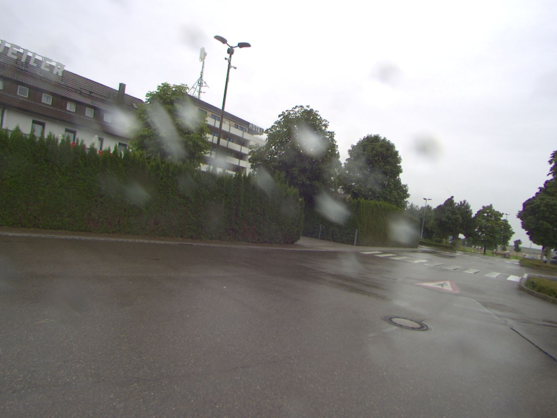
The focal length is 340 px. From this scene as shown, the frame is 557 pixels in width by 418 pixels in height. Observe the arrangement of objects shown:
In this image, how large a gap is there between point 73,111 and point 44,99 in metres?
2.45

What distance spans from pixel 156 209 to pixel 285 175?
10.6 meters

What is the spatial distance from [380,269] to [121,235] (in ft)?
30.9

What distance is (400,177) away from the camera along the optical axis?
125 feet

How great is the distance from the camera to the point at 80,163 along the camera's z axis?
11.5 metres

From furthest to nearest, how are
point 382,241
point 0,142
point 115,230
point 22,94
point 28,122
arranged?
point 22,94, point 28,122, point 382,241, point 115,230, point 0,142

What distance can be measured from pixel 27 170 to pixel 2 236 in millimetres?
2052

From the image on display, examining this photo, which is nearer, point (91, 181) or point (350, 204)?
point (91, 181)

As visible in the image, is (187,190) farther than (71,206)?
Yes

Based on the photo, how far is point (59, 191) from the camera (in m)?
11.2

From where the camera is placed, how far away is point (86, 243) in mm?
11645

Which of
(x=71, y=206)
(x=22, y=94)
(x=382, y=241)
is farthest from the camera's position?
(x=22, y=94)

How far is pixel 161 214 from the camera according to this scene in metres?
13.1

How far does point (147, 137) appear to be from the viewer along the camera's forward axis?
56.9ft

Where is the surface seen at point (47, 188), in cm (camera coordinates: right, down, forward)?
(-739, -63, 1099)

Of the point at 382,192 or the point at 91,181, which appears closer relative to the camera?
the point at 91,181

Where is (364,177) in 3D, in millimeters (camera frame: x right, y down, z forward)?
(9329, -3228, 37485)

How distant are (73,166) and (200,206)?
4.59 m

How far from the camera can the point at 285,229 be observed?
1664 centimetres

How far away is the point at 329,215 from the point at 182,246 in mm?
11695

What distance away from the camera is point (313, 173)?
75.4 ft

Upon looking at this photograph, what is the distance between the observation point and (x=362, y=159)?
38.1 metres

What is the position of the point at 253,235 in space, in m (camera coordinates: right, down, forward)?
(-1.13, 1.18, 15.62)
